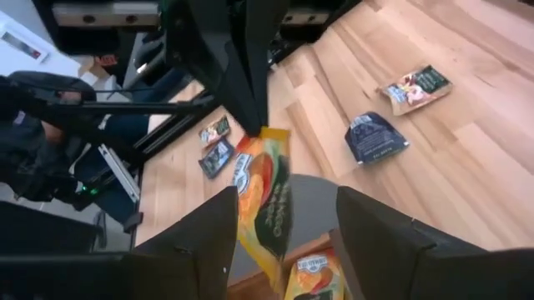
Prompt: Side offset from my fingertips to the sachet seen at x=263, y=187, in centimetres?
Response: left: 1.1 cm

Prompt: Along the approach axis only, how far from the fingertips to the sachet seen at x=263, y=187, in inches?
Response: around 0.7 in

